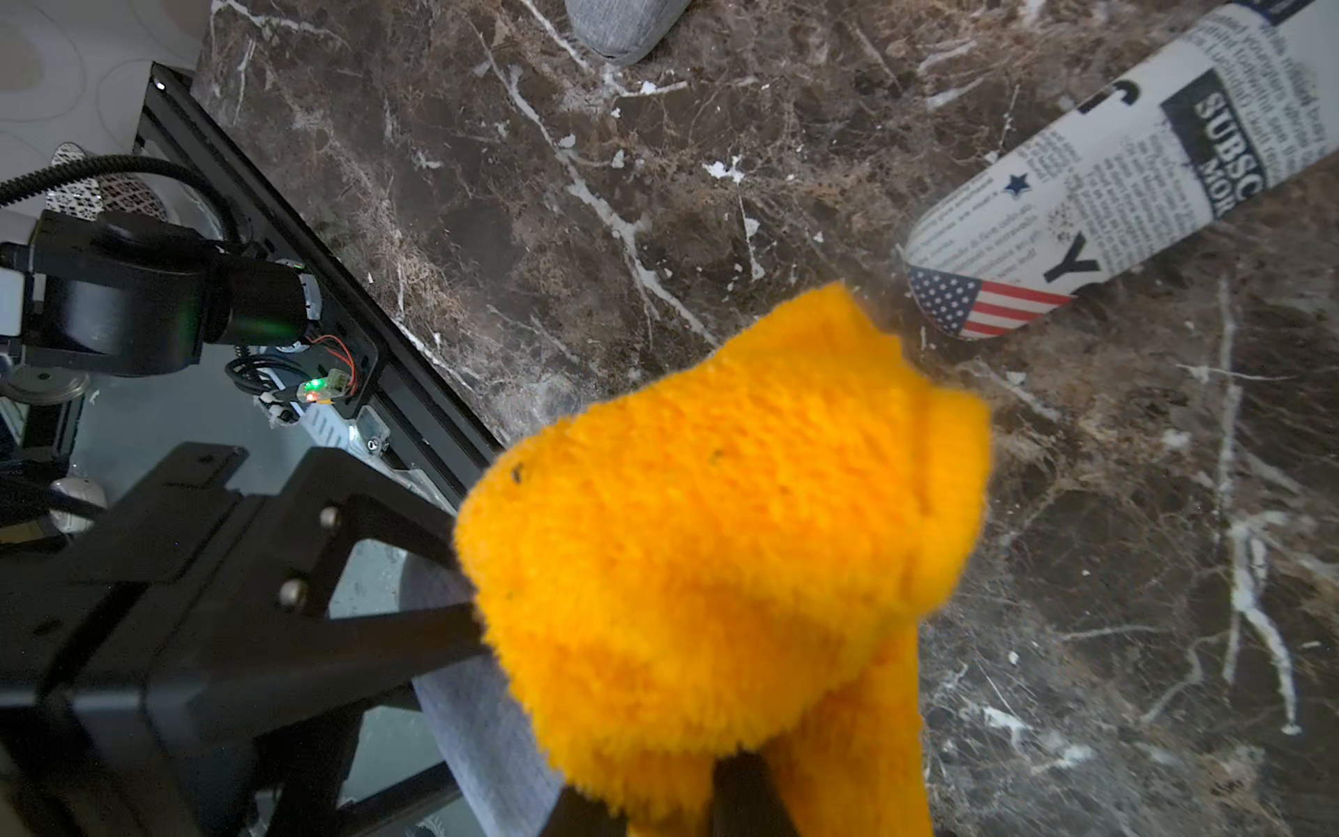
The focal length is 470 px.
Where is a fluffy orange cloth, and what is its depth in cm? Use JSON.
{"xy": [713, 547], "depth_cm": 6.8}
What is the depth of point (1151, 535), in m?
0.20
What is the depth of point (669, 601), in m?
0.07
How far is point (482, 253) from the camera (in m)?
0.33
